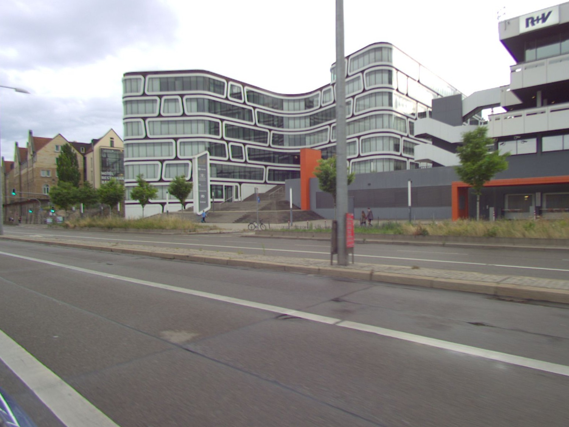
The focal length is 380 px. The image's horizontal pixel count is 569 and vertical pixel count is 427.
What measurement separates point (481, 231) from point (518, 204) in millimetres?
21288

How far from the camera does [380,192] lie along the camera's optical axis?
4442cm

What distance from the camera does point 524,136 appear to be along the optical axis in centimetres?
3457

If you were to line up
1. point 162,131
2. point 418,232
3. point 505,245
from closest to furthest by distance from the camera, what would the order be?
point 505,245 → point 418,232 → point 162,131

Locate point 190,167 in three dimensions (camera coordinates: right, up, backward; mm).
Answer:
(-15660, 7432, -63932)

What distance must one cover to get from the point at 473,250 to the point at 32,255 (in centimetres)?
1803

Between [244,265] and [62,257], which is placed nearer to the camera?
[244,265]

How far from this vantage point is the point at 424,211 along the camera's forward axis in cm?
4077

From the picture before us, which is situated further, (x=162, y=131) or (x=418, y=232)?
(x=162, y=131)

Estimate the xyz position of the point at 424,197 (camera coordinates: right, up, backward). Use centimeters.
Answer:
(1538, 174, -4074)

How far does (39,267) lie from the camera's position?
11869 mm

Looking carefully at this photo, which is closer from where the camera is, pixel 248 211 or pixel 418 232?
pixel 418 232

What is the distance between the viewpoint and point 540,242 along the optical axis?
628 inches

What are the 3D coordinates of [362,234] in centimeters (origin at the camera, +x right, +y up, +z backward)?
(459, -117, -2197)

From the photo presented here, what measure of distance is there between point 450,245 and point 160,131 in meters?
56.9

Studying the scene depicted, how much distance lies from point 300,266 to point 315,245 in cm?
1007

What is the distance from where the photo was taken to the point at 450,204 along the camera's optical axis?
128 feet

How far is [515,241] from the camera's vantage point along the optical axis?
16.6 meters

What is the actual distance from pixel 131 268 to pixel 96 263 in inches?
88.0

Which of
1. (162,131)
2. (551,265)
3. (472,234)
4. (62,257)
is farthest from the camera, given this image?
(162,131)

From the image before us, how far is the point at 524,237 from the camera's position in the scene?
16.3 m

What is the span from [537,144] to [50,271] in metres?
38.1

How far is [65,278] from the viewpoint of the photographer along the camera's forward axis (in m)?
9.68
